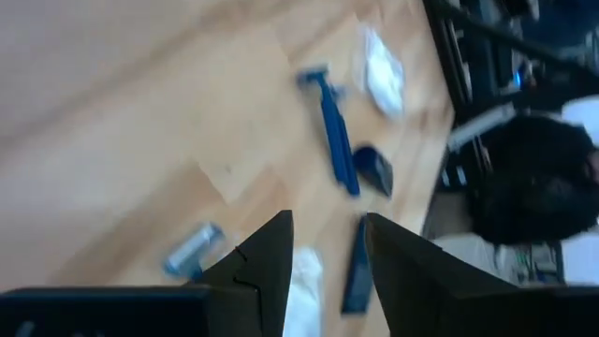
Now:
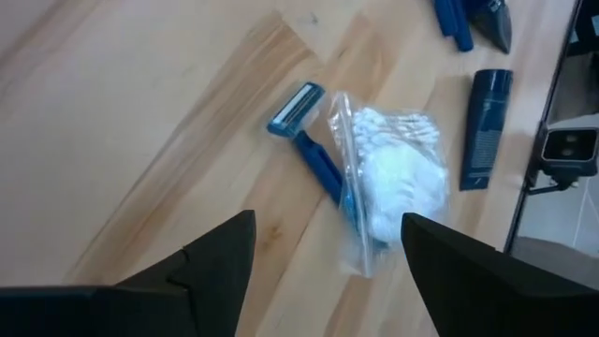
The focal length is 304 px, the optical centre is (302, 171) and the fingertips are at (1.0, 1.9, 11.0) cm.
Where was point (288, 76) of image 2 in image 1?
[195, 216]
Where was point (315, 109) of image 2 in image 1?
[213, 248]
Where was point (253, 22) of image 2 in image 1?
[172, 170]
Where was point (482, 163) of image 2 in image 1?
[361, 291]
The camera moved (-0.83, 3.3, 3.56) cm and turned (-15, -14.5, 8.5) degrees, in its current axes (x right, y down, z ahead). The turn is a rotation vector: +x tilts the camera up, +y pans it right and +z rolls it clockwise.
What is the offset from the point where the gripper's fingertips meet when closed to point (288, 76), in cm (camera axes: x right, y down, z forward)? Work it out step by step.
Match in image 1: (195, 216)
Lens distortion: small
Corrected for the turn = (195, 216) rotated by (15, 14.5, -8.5) degrees = (278, 144)
Disparity in y = 144 - 76 = 68 px
Pixels from centre = 144 - 171 = -27 px
Depth = (focal length × move down - pixels from centre × move ahead) / disparity = (304 × 3.3 - (-27) × 3.56) / 68 = (1003.2 - (-96.12)) / 68 = 1099.32 / 68 = 16.2 cm
Right of the camera = (x - centre x) × depth / focal length = (288 - 302) × 16.2 / 304 = -0.7 cm
Down from the camera = (y - centre y) × depth / focal length = (76 - 171) × 16.2 / 304 = -5.1 cm
Offset = (right, down, depth) - fingertips = (-0.7, -5.1, 16.2) - (1.0, 1.9, 11.0) = (-1.7, -7.0, 5.2) cm
If I closed now, would that point be between the fingertips? no
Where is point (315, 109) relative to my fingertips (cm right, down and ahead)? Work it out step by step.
Match in image 1: (213, 248)
Lens distortion: small
Corrected for the turn = (213, 248) rotated by (15, 14.5, -8.5) degrees = (300, 171)
Disparity in y = 171 - 109 = 62 px
Pixels from centre = 171 - 171 = 0 px
Depth = (focal length × move down - pixels from centre × move ahead) / disparity = (304 × 3.3 - 0 × 3.56) / 62 = (1003.2 - 0) / 62 = 1003.2 / 62 = 16.2 cm
Right of the camera = (x - centre x) × depth / focal length = (315 - 302) × 16.2 / 304 = 0.7 cm
Down from the camera = (y - centre y) × depth / focal length = (109 - 171) × 16.2 / 304 = -3.3 cm
Offset = (right, down, depth) - fingertips = (0.7, -3.3, 16.2) - (1.0, 1.9, 11.0) = (-0.3, -5.2, 5.2) cm
If I closed now, would that point be between the fingertips? no
